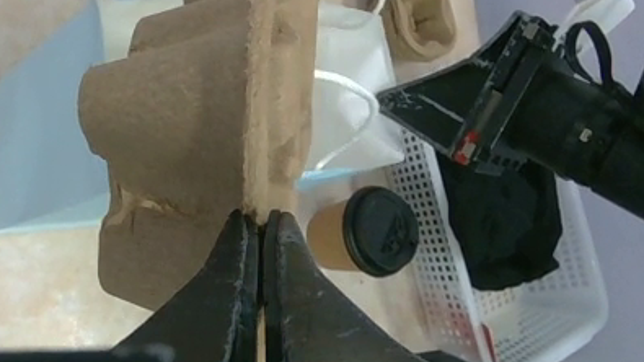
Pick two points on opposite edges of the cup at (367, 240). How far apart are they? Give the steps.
True span ≈ 8.3 cm
Endpoints: (346, 200), (386, 277)
Apparent span = √((386 - 346)² + (277 - 200)²) = 87 px
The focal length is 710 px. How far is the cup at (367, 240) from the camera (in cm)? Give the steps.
Depth = focal length × true span / apparent span = 710 × 8.3 / 87 = 67.7 cm
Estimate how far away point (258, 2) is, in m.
0.147
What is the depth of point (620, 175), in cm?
39.3
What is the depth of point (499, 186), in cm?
78.3
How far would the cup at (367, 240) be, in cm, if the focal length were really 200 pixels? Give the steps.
Depth = focal length × true span / apparent span = 200 × 8.3 / 87 = 19.1 cm
